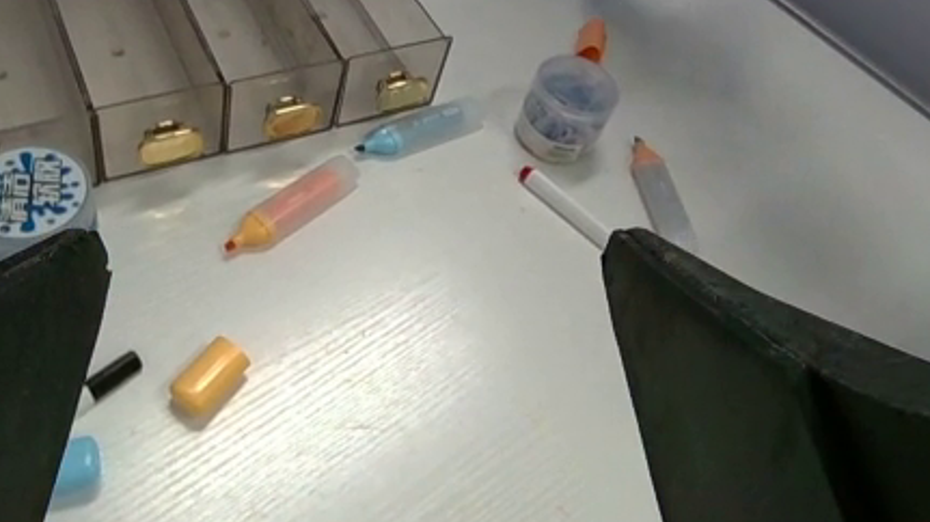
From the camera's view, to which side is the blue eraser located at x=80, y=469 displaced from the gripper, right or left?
left
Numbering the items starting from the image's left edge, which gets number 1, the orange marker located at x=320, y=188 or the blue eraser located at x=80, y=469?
the blue eraser
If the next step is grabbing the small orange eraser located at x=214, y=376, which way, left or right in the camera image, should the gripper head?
left
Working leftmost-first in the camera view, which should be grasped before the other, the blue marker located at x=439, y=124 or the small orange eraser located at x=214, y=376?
the small orange eraser
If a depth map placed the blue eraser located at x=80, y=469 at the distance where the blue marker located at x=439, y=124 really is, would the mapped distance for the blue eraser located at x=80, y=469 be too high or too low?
too high
